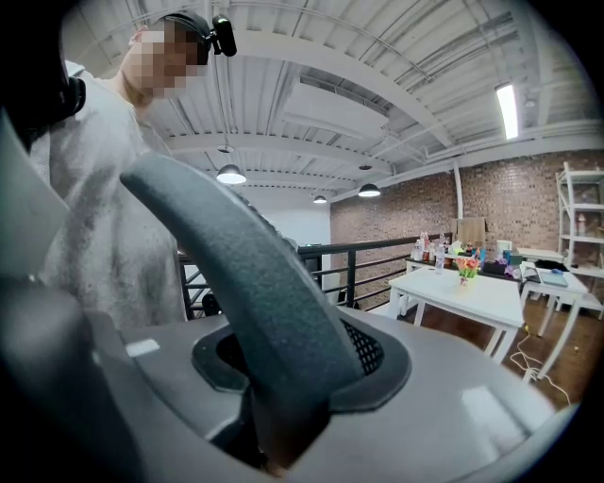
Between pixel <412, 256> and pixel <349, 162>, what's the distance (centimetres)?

approx. 255.8 centimetres

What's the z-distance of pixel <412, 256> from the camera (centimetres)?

approx. 138.7 centimetres

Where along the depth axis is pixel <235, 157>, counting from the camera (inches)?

approx. 122.1 inches

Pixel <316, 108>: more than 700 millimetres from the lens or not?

yes

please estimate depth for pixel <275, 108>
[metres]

approx. 1.675 metres

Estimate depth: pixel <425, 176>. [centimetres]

approx. 274.5 centimetres

